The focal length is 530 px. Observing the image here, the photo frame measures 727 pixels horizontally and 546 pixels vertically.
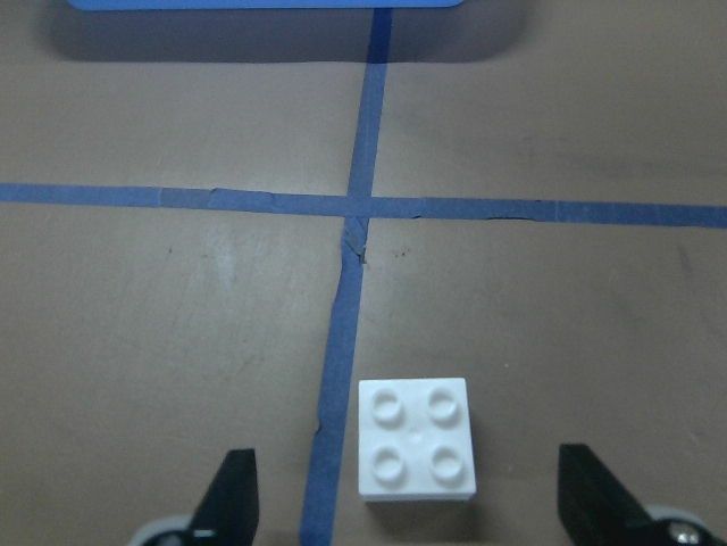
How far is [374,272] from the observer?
0.649ft

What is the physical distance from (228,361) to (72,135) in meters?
0.14

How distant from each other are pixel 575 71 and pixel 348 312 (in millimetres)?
154

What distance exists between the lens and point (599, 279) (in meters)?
0.19

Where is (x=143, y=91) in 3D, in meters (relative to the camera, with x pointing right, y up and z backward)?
(-0.110, 0.087, -0.255)

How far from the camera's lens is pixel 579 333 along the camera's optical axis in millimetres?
180

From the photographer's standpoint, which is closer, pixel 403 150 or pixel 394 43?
pixel 403 150

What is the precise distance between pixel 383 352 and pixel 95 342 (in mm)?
106

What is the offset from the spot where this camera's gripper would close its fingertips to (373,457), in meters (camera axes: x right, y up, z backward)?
(-0.010, 0.008, 0.015)

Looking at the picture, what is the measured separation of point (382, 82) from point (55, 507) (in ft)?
0.69

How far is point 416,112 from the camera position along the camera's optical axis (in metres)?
0.23

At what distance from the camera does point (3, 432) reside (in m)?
0.18

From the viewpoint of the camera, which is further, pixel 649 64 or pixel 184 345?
pixel 649 64

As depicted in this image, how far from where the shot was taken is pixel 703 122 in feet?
0.72

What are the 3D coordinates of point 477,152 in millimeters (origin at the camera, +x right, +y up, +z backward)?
(45, 49, -221)

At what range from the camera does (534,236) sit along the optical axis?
0.655 ft

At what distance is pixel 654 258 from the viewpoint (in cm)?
19.1

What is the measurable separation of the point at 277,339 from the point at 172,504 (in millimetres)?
61

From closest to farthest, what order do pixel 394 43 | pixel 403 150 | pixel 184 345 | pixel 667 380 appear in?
pixel 667 380 → pixel 184 345 → pixel 403 150 → pixel 394 43

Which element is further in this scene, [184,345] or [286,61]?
[286,61]

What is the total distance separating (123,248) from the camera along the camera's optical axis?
0.697ft

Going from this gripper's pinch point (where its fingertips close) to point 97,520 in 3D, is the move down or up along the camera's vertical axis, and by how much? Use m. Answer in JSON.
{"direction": "down", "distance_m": 0.019}

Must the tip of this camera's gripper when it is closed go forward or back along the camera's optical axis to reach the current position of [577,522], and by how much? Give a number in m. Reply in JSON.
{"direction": "back", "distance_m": 0.031}

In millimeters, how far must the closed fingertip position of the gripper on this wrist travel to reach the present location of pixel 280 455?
41

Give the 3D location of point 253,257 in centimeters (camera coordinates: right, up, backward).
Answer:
(-4.6, 0.5, -20.5)

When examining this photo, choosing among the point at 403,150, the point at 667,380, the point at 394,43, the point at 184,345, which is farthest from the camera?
the point at 394,43

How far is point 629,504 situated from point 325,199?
149 millimetres
